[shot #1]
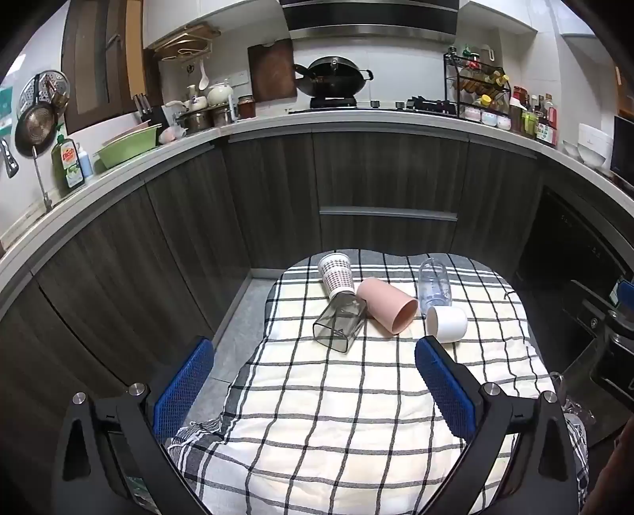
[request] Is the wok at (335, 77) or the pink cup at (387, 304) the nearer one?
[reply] Of the wok at (335, 77) and the pink cup at (387, 304), the camera is closer to the pink cup.
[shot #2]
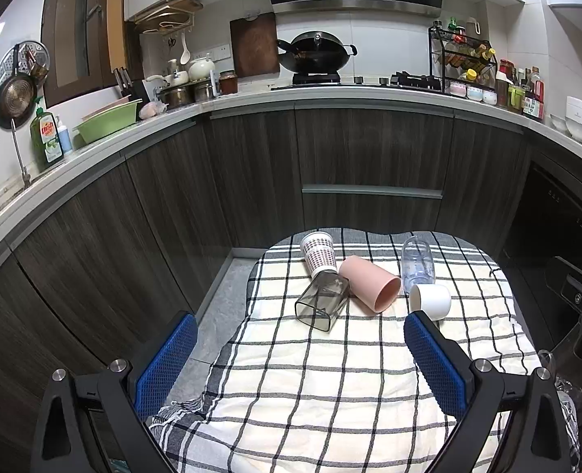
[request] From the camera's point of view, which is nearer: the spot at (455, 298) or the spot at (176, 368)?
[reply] Of the spot at (455, 298) and the spot at (176, 368), the lower depth value goes to the spot at (176, 368).
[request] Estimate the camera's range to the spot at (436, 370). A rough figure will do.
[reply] The distance between the lens and the spot at (436, 370) is 7 cm.
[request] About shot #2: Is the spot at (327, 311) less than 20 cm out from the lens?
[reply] no
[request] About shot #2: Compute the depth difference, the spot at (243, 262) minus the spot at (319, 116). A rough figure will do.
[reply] Along the viewing axis, the spot at (243, 262) lies beyond the spot at (319, 116) by 49 cm.
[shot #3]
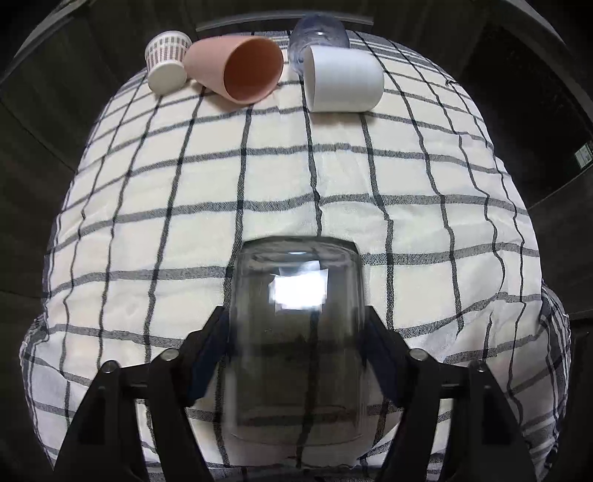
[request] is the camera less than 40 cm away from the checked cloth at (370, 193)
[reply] yes
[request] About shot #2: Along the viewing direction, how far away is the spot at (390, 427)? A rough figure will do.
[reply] The depth of the spot at (390, 427) is 25 cm.
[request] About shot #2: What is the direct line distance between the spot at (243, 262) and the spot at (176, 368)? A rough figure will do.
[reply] Between the spot at (243, 262) and the spot at (176, 368), the distance is 126 cm.
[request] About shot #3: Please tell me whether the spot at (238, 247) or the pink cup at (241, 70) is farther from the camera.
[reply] Comparing how far the spot at (238, 247) and the pink cup at (241, 70) are from the camera, the farther is the pink cup at (241, 70).
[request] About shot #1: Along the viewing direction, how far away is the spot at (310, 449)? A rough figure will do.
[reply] The spot at (310, 449) has a depth from the camera of 28 cm.
